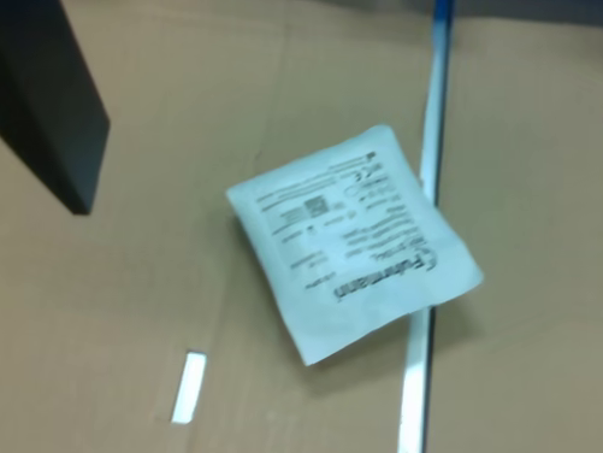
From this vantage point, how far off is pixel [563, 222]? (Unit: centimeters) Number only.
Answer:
31.2
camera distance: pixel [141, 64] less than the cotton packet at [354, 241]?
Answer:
no
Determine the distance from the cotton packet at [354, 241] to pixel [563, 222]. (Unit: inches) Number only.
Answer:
3.8
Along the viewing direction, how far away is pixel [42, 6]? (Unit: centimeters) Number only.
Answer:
9.9
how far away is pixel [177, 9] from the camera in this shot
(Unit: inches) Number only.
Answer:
14.8
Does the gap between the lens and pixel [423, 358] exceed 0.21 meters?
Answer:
yes
